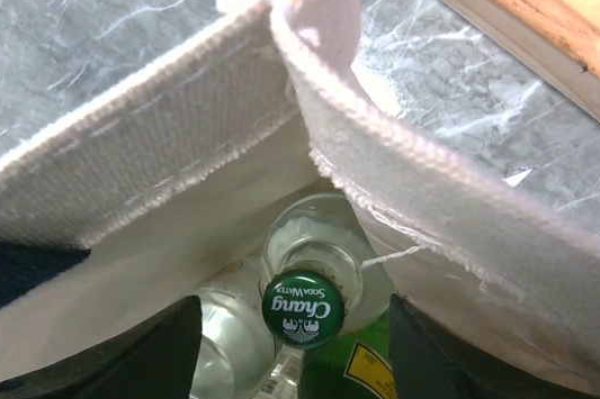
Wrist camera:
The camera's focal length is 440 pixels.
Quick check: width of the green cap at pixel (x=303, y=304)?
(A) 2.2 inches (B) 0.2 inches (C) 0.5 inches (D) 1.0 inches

D

